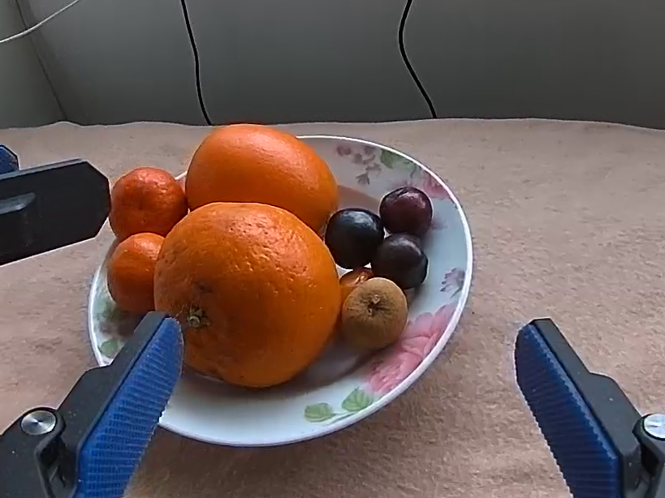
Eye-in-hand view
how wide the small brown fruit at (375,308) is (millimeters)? Maybe 25 mm.
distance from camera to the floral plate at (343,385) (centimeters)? 17.7 cm or so.
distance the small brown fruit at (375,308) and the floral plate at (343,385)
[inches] Somewhere around 1.3 in.
